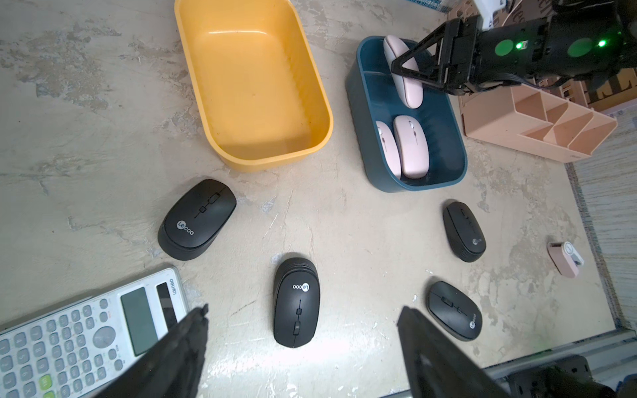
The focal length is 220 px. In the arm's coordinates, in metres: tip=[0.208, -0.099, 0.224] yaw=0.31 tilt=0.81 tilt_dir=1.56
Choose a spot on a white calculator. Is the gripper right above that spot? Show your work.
White calculator: at (67, 351)
Going straight down, the gripper lands at: (258, 283)
Offset right in the image ≈ -0.175 m
Offset up in the image ≈ -0.053 m
Image right, in the arm's axes = (cos(yaw), sin(yaw)) = (cos(0.31), sin(0.31)) = (0.952, 0.305)
Image up, in the arm's axes = (-sin(yaw), cos(yaw)) = (-0.305, 0.952)
Move = offset right × image right + offset up × image up = -0.175 × (0.952, 0.305) + (-0.053) × (-0.305, 0.952) = (-0.150, -0.104) m
Target = tip + move = (0.208, -0.099) + (-0.150, -0.104) = (0.058, -0.203) m
Length of the move = √((-0.150)² + (-0.104)²) = 0.183 m
Lined up (within 0.02 m)? 0.183 ≥ 0.02, so no
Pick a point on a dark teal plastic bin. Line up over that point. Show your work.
Dark teal plastic bin: at (370, 109)
Going straight down, the gripper lands at: (258, 283)
Offset right in the image ≈ 0.139 m
Offset up in the image ≈ 0.224 m
Image right, in the arm's axes = (cos(yaw), sin(yaw)) = (cos(0.31), sin(0.31)) = (0.952, 0.305)
Image up, in the arm's axes = (-sin(yaw), cos(yaw)) = (-0.305, 0.952)
Move = offset right × image right + offset up × image up = 0.139 × (0.952, 0.305) + 0.224 × (-0.305, 0.952) = (0.064, 0.256) m
Target = tip + move = (0.208, -0.099) + (0.064, 0.256) = (0.272, 0.157) m
Length of the move = √(0.064² + 0.256²) = 0.264 m
Lined up to begin with (within 0.02 m)? 0.264 ≥ 0.02, so no
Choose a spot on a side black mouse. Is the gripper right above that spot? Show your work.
Side black mouse: at (452, 308)
Going straight down, the gripper lands at: (258, 283)
Offset right in the image ≈ 0.289 m
Offset up in the image ≈ -0.040 m
Image right, in the arm's axes = (cos(yaw), sin(yaw)) = (cos(0.31), sin(0.31)) = (0.952, 0.305)
Image up, in the arm's axes = (-sin(yaw), cos(yaw)) = (-0.305, 0.952)
Move = offset right × image right + offset up × image up = 0.289 × (0.952, 0.305) + (-0.040) × (-0.305, 0.952) = (0.287, 0.050) m
Target = tip + move = (0.208, -0.099) + (0.287, 0.050) = (0.495, -0.049) m
Length of the move = √(0.287² + 0.050²) = 0.291 m
Lined up (within 0.02 m)? 0.291 ≥ 0.02, so no
